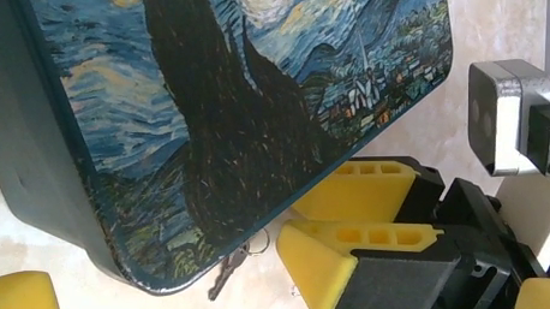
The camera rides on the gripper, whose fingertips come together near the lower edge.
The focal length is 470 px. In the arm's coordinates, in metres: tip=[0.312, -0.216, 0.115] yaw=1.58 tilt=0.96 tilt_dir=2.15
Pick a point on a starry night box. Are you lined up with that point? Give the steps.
Starry night box: pixel (177, 23)
Going straight down, the gripper lands at: (201, 273)
Offset right in the picture ≈ -0.008 m
Offset up in the picture ≈ 0.057 m
Picture right, in the arm's axes = (cos(yaw), sin(yaw)) = (cos(1.58), sin(1.58)) = (-0.009, 1.000)
Picture up, in the arm's axes = (-sin(yaw), cos(yaw)) = (-1.000, -0.009)
Move = offset right × picture right + offset up × picture up = -0.008 × (-0.009, 1.000) + 0.057 × (-1.000, -0.009) = (-0.057, -0.009) m
Target = tip + move = (0.312, -0.216) + (-0.057, -0.009) = (0.255, -0.225) m
Distance to move = √((-0.057)² + (-0.009)²) = 0.058 m
Lined up (within 0.02 m)? 0.058 ≥ 0.02, so no
